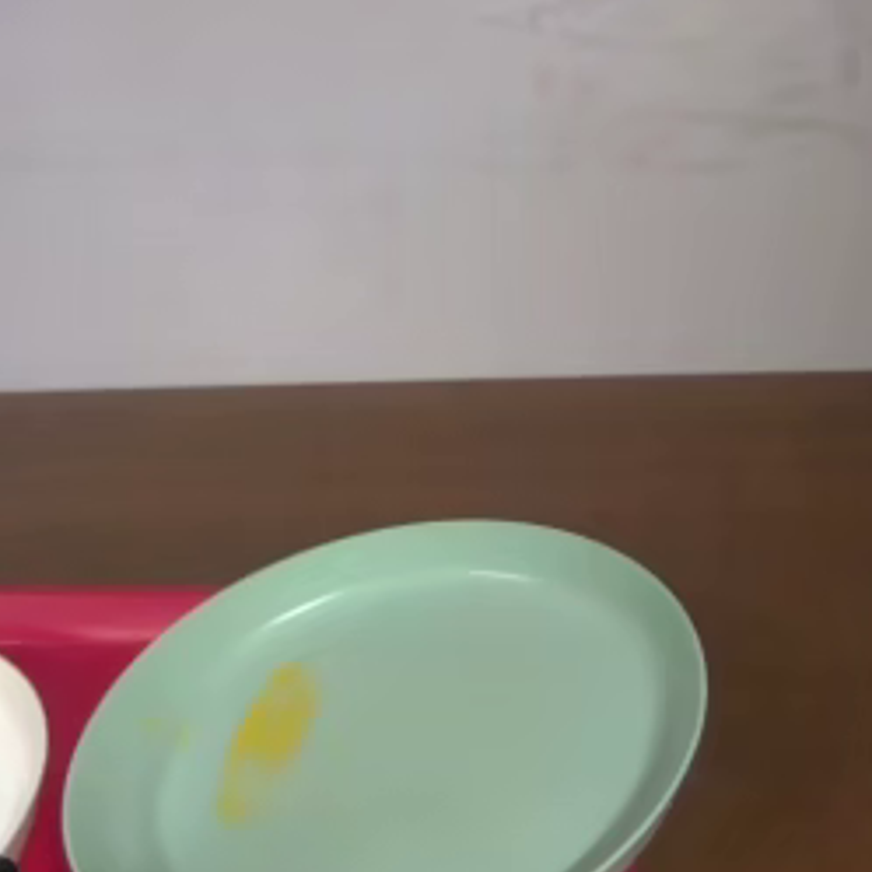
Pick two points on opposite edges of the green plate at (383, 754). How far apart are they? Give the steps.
Actual size ≈ 18.4 cm
Edges: (75, 864), (703, 655)
Size in the image = sqrt((703 - 75)^2 + (864 - 655)^2) = 662 px
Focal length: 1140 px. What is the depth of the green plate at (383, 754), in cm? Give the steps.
Depth = focal length * actual size / size in the image = 1140 * 18.4 / 662 = 31.7 cm
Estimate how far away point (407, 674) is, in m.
0.378
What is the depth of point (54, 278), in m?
0.604
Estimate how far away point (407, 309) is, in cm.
61.6
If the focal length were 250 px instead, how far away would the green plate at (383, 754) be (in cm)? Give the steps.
Depth = focal length * actual size / size in the image = 250 * 18.4 / 662 = 6.9 cm
